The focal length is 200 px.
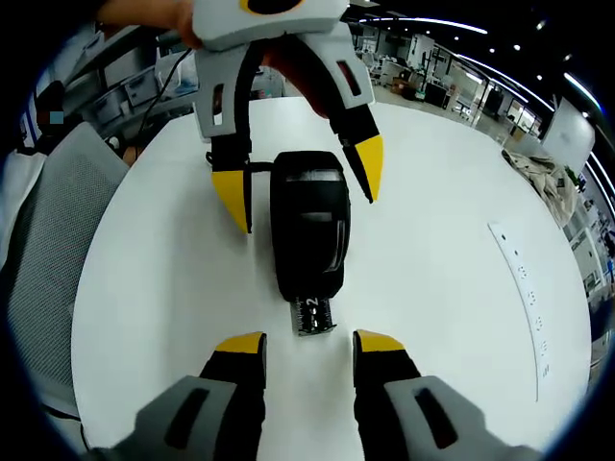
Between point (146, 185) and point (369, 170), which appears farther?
point (146, 185)

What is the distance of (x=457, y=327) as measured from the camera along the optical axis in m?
0.136

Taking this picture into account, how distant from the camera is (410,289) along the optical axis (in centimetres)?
15.7

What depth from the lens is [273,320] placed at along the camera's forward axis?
13.9cm

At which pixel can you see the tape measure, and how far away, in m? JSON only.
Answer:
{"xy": [308, 221], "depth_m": 0.100}

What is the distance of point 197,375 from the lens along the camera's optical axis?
107 mm

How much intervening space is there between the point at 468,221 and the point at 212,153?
0.956 ft

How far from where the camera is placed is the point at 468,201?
0.778 ft

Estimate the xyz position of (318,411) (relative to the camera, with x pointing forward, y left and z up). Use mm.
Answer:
(101, -5, -119)

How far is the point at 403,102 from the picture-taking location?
114.56 inches

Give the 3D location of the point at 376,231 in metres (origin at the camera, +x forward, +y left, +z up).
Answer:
(0.191, -0.063, 0.005)

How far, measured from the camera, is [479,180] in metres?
0.284

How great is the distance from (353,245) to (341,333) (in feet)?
0.259

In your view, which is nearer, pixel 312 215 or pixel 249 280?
pixel 312 215

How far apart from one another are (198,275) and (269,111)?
36.1 centimetres

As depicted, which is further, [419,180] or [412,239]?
[419,180]

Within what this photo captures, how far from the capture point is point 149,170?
24.4cm

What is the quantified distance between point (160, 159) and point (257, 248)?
268 millimetres
